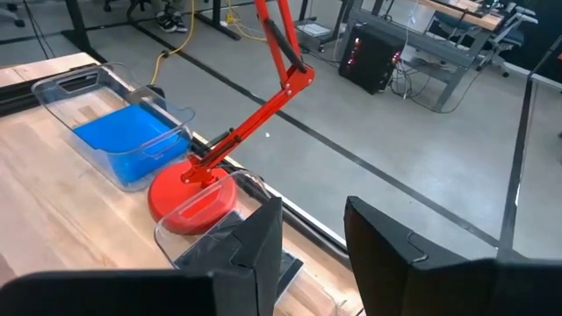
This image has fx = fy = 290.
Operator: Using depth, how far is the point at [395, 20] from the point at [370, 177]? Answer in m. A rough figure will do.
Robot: 1.92 meters.
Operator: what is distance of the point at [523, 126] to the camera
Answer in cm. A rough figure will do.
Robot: 292 centimeters.
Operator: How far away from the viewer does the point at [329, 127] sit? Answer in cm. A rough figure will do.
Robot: 228 centimeters.
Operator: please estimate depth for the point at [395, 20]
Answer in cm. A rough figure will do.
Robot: 291 centimeters.
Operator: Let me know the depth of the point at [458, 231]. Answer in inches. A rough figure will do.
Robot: 68 inches.
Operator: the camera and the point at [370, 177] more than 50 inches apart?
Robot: Yes.
